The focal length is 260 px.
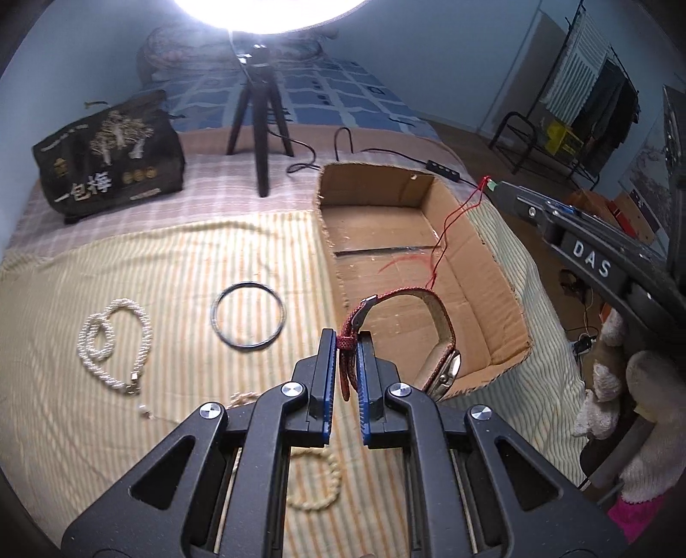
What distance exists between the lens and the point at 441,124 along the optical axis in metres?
1.638

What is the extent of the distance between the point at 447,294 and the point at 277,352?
19.6cm

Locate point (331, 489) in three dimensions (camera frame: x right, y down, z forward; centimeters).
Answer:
(-1.0, 17.5, 15.9)

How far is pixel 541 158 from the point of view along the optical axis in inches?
71.11

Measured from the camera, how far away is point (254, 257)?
0.878 ft

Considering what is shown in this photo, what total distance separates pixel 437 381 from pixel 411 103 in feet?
6.191

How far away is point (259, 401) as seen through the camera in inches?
2.83

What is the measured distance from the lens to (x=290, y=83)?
0.692 metres

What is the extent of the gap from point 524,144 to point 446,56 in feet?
3.909

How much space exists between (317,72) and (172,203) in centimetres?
87.9

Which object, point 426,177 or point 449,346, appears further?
point 426,177

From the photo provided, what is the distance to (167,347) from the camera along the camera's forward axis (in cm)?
19.5

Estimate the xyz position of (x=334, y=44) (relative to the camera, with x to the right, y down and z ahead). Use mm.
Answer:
(-51, -1281, 1089)

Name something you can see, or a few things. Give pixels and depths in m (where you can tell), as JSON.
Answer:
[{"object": "striped cloth", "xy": [129, 266], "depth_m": 0.224}, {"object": "watch", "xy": [433, 344]}, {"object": "black ring", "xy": [248, 316]}, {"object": "cardboard box", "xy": [498, 277], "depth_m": 0.249}, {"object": "pearl necklace", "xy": [112, 339]}]

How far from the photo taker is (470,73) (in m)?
1.297

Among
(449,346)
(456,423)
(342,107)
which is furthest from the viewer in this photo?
(342,107)

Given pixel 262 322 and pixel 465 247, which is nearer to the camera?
pixel 262 322

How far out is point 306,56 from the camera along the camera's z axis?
77.0 centimetres
